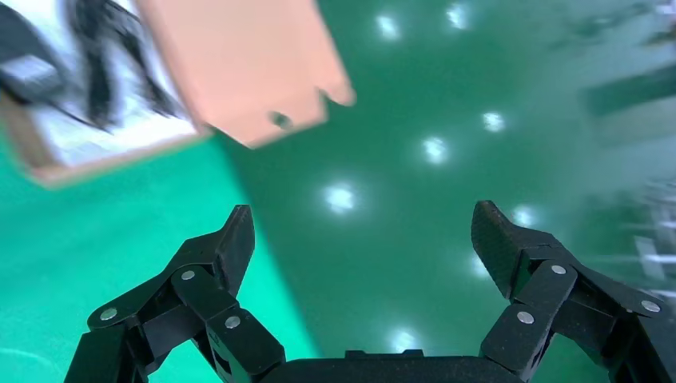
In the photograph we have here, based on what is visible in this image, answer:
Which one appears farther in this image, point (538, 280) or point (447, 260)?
point (447, 260)

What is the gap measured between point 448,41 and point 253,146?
1.592ft

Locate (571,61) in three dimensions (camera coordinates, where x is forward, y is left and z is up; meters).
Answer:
(0.819, -0.555, 0.308)

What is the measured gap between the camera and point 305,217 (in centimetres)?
54.1

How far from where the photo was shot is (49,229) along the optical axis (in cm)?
36.8

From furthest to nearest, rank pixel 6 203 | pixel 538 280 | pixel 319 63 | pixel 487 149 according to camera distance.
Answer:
pixel 487 149 > pixel 319 63 > pixel 6 203 > pixel 538 280

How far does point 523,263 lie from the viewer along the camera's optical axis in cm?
11.0

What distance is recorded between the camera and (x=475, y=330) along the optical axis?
2.149 ft

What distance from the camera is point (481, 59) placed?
0.754 meters

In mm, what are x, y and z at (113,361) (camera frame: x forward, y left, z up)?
(74, 48, -37)

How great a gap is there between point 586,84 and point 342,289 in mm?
767

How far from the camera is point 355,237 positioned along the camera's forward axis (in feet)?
1.907

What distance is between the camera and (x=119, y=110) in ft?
1.396

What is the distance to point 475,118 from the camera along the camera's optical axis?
2.406 feet

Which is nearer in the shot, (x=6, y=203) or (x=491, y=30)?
(x=6, y=203)

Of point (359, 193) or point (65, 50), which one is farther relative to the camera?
point (359, 193)

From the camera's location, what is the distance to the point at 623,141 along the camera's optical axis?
83.8cm

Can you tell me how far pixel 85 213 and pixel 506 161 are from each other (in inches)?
29.55

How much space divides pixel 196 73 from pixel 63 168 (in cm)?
18.4

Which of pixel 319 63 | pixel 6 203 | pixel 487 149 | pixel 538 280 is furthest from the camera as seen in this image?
pixel 487 149

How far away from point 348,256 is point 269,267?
5.37 inches

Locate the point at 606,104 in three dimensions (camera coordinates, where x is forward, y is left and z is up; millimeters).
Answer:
(836, -652, 212)

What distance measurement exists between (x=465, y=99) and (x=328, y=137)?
1.090ft
